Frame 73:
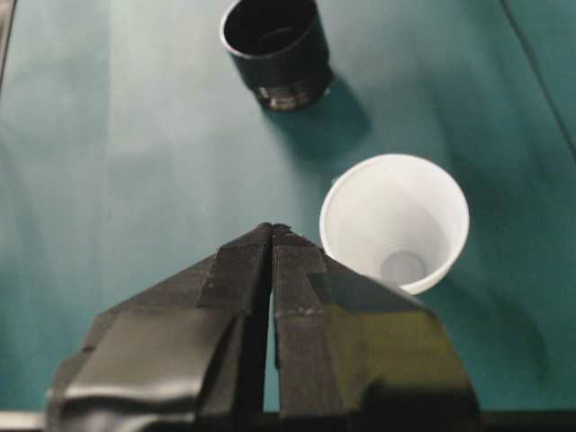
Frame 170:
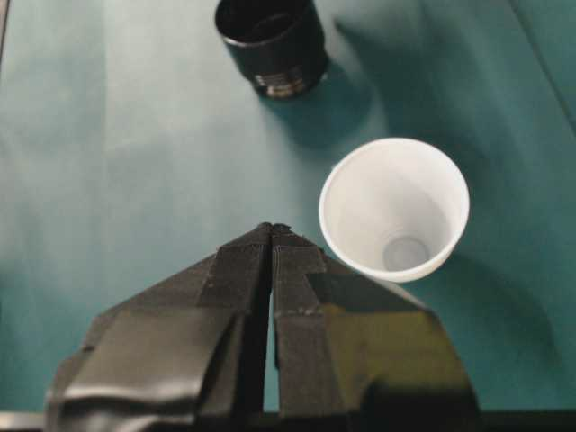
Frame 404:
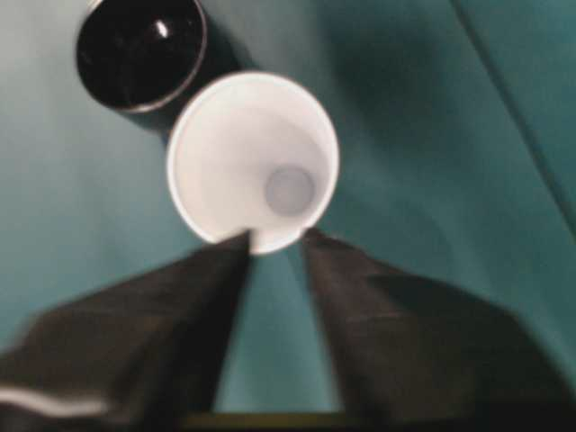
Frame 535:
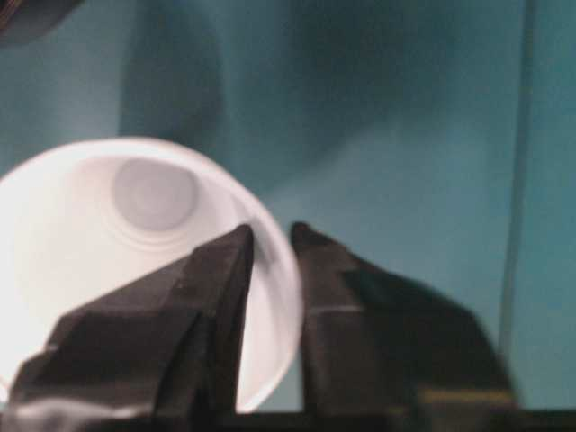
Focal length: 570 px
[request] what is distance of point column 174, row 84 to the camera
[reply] approx. 7.1in
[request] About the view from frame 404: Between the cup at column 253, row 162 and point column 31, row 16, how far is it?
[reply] approx. 7.6in
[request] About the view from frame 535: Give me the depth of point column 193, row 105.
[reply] approx. 7.2in
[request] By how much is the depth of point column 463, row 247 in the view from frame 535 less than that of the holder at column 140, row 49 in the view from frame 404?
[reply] 4.2in
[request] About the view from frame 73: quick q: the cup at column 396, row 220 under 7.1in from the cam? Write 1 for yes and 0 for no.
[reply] 0
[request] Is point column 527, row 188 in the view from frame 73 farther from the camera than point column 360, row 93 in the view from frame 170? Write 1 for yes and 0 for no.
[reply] 0
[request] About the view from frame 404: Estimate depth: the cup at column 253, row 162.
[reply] approx. 12.1in
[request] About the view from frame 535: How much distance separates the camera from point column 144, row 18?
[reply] approx. 6.7in
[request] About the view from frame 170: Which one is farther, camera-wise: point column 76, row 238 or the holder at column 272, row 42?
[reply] point column 76, row 238
